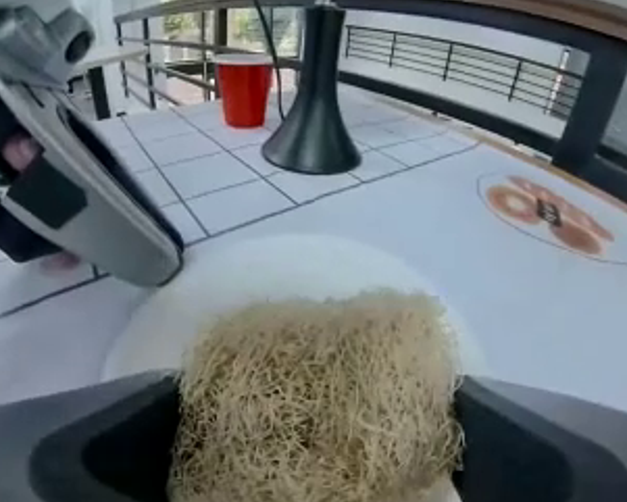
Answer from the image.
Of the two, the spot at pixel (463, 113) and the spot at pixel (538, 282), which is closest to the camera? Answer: spot at pixel (538, 282)
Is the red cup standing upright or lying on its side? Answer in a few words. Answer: Standing upright
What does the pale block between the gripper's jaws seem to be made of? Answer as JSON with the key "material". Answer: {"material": "thin, tangled beige strands"}
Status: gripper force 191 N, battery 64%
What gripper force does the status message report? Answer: The reported gripper force is 191 N.
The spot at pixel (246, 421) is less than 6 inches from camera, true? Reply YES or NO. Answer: YES
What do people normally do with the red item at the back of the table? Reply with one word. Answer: Drinking
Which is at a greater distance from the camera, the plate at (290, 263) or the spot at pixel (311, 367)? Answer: plate at (290, 263)
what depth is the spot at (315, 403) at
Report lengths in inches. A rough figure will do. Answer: 3
